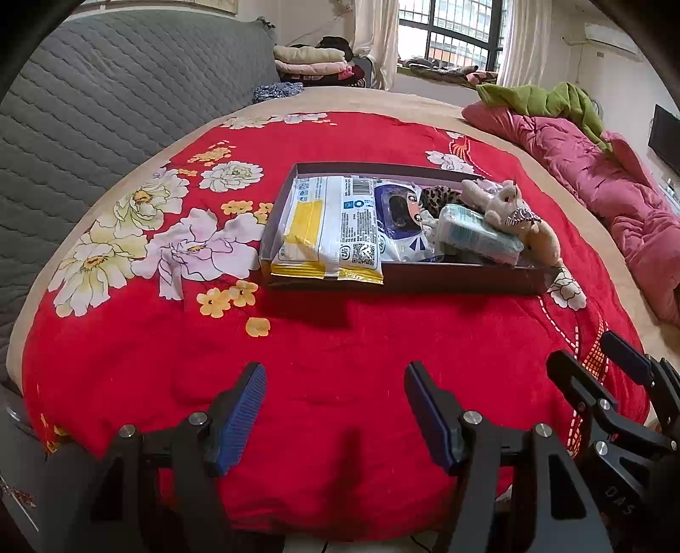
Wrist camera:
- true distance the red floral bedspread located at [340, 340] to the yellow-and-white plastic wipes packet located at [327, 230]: 8.1 centimeters.
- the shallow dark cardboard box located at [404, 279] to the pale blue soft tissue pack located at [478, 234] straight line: 7.5 centimeters.
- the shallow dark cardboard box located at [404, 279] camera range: 20.9 centimeters.
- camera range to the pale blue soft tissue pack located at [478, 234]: 18.8 centimeters.
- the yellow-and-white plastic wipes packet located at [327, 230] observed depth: 18.6 centimeters.
